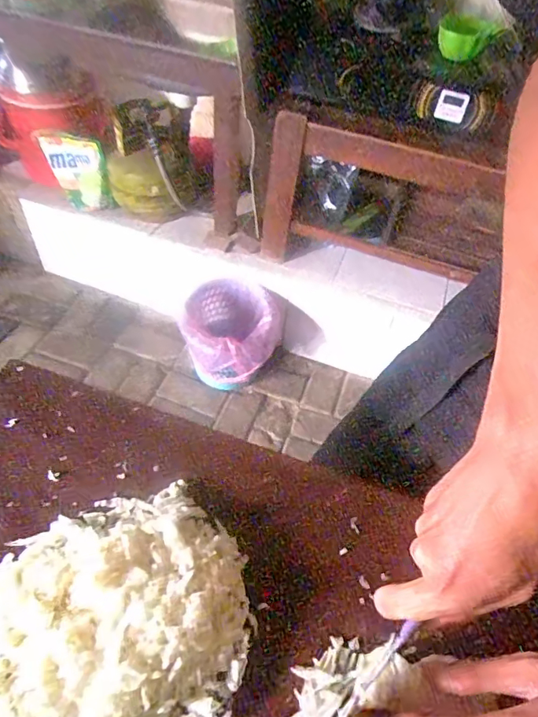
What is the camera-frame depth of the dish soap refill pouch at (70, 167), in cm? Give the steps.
Opposite edges: (59, 132), (98, 210)
Real size parallel to the image plane ≈ 25.5 cm
Size in the image = √((98 − 59)² + (210 − 132)²) = 87 px
Focal length ≈ 490 px
Depth = focal length × real size / size in the image = 490 × 25.5 / 87 = 143.6 cm
